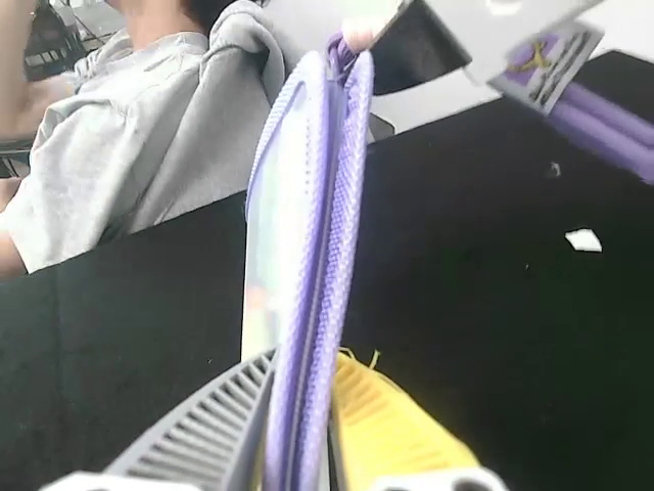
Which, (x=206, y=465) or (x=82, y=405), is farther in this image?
(x=82, y=405)

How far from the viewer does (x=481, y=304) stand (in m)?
0.39

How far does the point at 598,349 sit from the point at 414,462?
12.44 inches

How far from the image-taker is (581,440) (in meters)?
0.29

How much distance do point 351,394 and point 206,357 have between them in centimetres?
30.2

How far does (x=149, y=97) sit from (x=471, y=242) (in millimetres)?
366

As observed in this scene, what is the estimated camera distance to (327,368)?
108 mm

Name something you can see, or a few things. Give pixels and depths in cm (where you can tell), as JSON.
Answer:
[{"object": "purple fabric", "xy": [325, 307], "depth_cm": 11.4}, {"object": "small white scrap", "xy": [585, 238]}]

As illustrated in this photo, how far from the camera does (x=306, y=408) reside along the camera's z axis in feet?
0.36

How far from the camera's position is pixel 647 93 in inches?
23.70

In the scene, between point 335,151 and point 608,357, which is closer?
point 335,151

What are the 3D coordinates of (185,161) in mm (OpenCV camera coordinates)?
(-148, -91, 525)

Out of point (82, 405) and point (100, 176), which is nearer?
point (82, 405)

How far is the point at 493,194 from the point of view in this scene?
50.4cm

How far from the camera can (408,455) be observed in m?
0.09

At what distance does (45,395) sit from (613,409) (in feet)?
1.39

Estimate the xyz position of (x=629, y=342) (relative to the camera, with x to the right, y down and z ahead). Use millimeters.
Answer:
(228, 73, 339)

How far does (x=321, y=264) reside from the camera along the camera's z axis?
117 mm
